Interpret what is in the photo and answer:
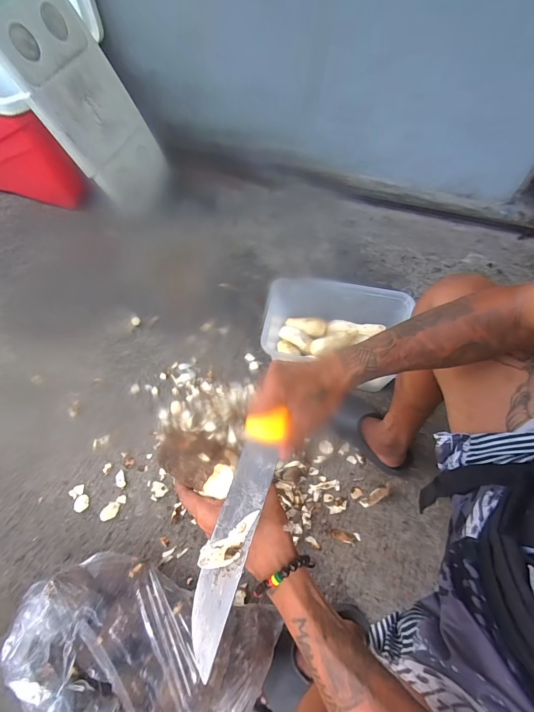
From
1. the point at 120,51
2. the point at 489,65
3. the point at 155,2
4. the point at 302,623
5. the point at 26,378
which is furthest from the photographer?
the point at 120,51

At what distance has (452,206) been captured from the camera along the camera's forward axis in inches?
45.07

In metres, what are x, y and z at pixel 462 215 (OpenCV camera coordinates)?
(0.669, -0.474, 1.131)

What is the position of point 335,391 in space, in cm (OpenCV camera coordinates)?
(7.4, 3.9, 34.2)

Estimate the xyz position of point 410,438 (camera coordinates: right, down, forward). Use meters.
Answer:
(0.284, 0.165, 0.626)

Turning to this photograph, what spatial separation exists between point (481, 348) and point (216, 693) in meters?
0.58

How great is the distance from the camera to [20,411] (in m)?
0.87

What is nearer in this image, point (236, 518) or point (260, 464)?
point (236, 518)

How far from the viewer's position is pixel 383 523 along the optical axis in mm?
680

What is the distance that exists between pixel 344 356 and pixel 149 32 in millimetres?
1403

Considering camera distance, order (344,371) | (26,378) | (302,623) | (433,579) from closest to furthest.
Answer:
1. (302,623)
2. (344,371)
3. (433,579)
4. (26,378)

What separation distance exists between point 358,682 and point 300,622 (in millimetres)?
51

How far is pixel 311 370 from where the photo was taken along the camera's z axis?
14.33 inches

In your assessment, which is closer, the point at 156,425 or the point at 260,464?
the point at 260,464

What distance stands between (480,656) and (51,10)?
166.0 cm

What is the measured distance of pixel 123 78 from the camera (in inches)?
54.21

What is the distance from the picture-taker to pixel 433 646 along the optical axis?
31.5 cm

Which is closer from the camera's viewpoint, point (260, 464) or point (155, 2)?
point (260, 464)

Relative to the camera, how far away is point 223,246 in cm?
177.7

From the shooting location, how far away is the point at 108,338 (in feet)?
2.80

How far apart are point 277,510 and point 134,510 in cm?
58.1

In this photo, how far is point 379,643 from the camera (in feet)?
1.21

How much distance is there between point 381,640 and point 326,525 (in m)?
0.31
